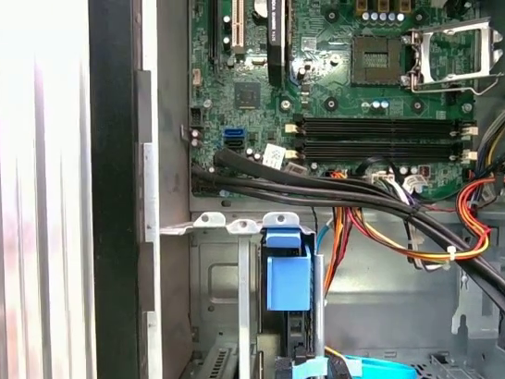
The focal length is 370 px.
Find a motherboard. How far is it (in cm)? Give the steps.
Pixel: (299, 88)
Endpoints: (189, 95), (472, 99)
Size in the image = √((472 − 189)² + (99 − 95)²) = 283 px
Actual size ≈ 24.3 cm
Depth = focal length × actual size ÷ size in the image = 370 × 24.3 ÷ 283 = 31.8 cm
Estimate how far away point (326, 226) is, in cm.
26.7
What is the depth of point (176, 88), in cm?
27.5
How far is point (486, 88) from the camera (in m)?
0.304
